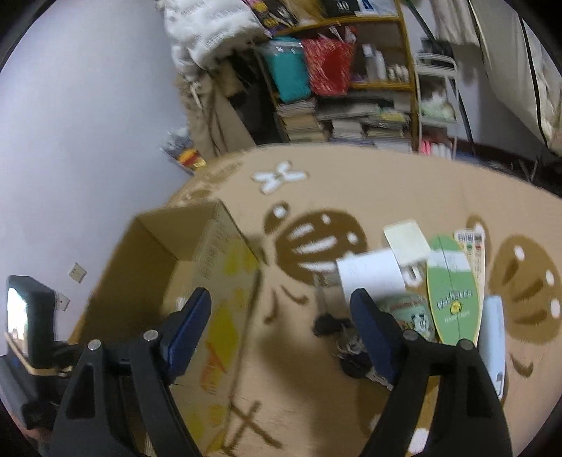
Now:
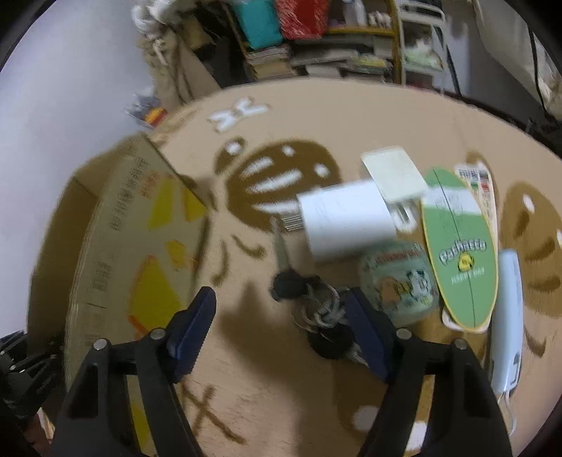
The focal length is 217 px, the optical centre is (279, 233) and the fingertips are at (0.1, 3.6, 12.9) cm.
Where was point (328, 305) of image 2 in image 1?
[355, 338]
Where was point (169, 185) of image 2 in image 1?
[237, 244]
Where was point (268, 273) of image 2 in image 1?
[311, 316]
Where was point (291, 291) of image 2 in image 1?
[327, 328]
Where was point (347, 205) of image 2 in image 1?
[372, 268]
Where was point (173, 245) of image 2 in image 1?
[237, 291]
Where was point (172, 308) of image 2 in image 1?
[234, 341]
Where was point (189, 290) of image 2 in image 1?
[245, 326]
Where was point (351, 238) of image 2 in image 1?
[374, 292]
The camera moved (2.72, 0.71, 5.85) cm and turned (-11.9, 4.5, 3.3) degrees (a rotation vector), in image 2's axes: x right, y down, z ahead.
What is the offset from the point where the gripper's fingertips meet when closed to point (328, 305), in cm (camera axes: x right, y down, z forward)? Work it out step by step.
Same point in image 1: (355, 338)
Lens distortion: too large to triangulate
Depth by eye ≈ 13.4 cm
Right of the camera ≈ 3.2 cm
Down from the camera ≈ 4.7 cm
From the fingertips = (right, down, depth) - fingertips = (3.2, 4.7, 13.4) - (0.1, 3.6, 12.9) = (3.1, 1.1, 0.5) cm
Between the fingers? maybe
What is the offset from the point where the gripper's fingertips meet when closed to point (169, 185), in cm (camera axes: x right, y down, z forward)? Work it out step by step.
Same point in image 1: (237, 244)
Lens distortion: too large to triangulate
Depth by eye ≈ 15.3 cm
Right of the camera ≈ -8.7 cm
Down from the camera ≈ -3.8 cm
From the fingertips = (right, down, depth) - fingertips = (-8.7, -3.8, 15.3) - (0.1, 3.6, 12.9) = (-8.8, -7.4, 2.4) cm
Between the fingers? no
